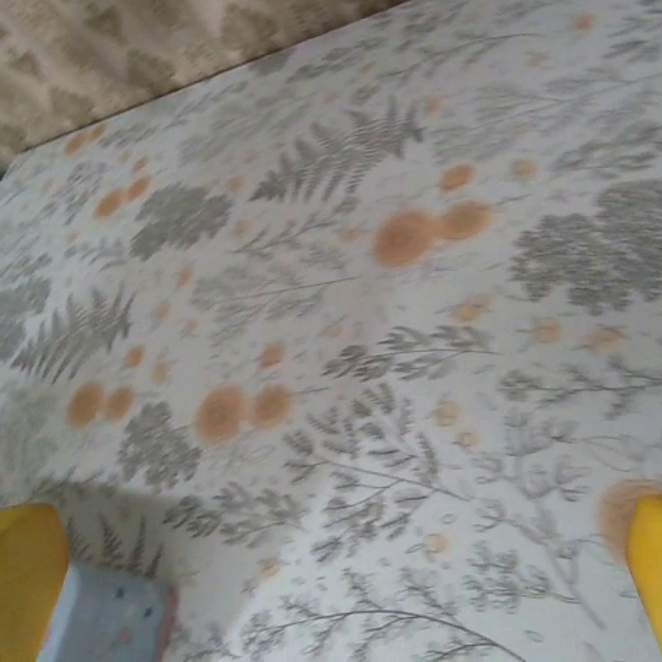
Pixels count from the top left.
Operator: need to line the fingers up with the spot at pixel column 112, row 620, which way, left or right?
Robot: Left
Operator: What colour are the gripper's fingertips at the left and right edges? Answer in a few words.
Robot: Bright yellow
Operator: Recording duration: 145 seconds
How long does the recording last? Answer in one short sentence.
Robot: The recording lasts 145 seconds.
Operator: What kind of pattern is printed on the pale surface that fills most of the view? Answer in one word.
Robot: Botanical
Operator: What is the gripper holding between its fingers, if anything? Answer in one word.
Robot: Nothing
